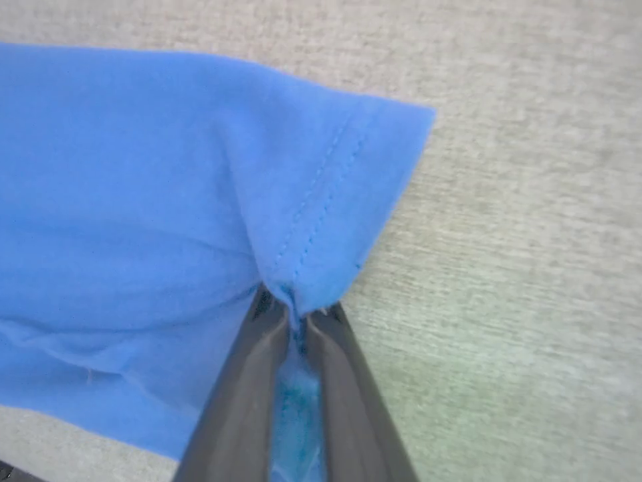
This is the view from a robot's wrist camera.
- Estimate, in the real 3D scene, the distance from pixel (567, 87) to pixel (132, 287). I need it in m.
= 0.135
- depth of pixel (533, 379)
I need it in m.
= 0.096
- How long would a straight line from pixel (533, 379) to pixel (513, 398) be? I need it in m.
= 0.007
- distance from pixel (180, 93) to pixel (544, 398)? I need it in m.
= 0.133
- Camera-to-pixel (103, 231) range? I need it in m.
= 0.100
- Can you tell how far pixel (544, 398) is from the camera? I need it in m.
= 0.096
